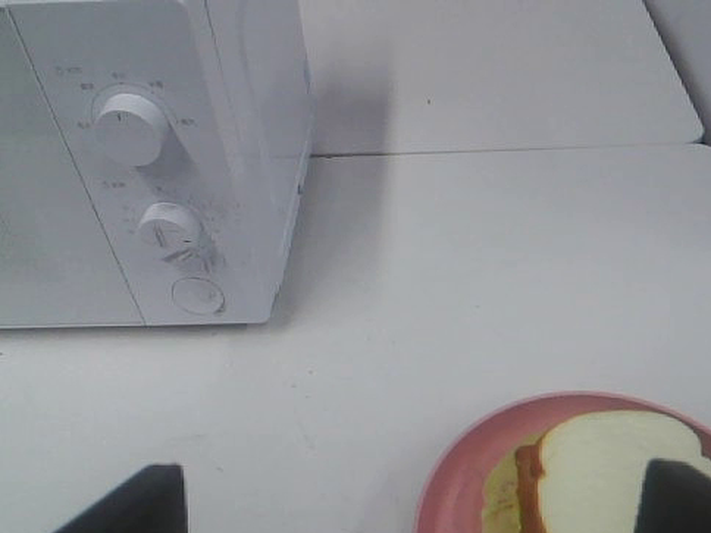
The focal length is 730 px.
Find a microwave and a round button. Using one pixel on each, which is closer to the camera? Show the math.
Microwave: at (125, 138), depth ≈ 40.9 cm
Round button: at (197, 294), depth ≈ 51.5 cm
Comparison: 40.9 < 51.5
Closer to the camera: microwave
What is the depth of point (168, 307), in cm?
52.5
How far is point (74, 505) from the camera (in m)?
0.457
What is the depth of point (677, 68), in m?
0.818
